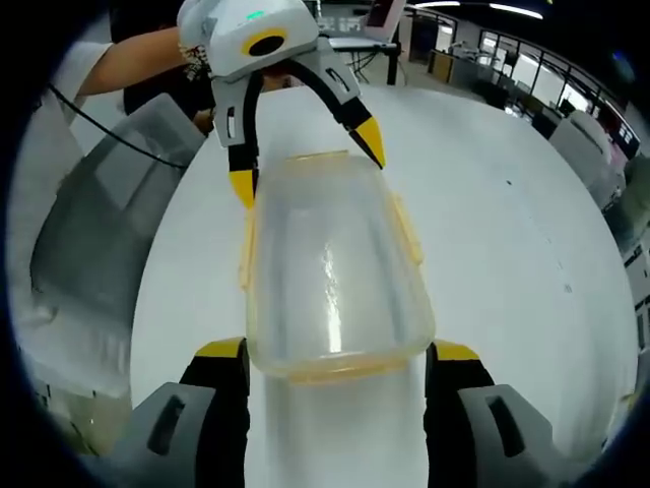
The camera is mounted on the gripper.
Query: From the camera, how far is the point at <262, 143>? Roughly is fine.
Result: 34 centimeters
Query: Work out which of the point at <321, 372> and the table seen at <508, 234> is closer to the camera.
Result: the point at <321, 372>
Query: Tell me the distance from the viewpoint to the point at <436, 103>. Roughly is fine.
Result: 47 centimeters
